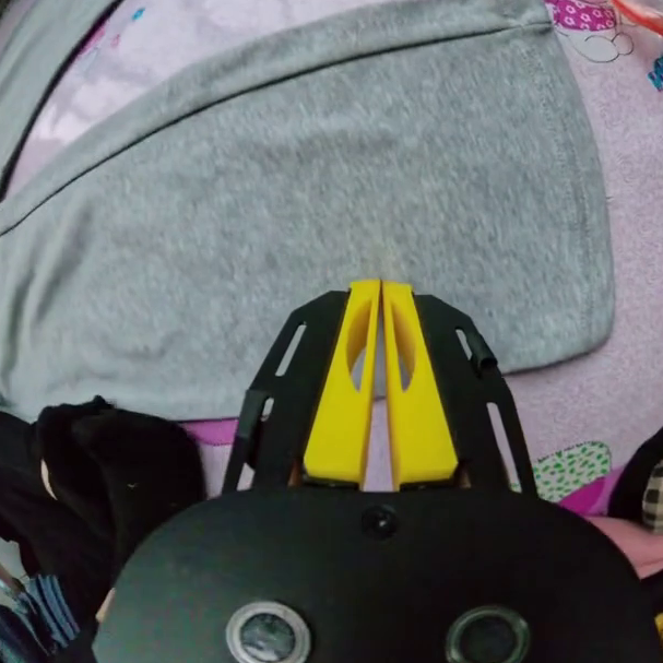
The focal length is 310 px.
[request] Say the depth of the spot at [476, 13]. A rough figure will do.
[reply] About 12 centimeters
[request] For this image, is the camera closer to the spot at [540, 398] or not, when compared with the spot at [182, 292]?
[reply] Yes
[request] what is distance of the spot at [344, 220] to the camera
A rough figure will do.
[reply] About 20 centimeters
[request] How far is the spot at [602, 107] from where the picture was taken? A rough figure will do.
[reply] About 12 centimeters
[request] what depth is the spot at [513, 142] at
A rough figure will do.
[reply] About 15 centimeters
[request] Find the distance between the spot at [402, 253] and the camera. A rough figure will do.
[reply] About 20 centimeters
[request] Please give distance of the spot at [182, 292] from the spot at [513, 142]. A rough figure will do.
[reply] About 29 centimeters
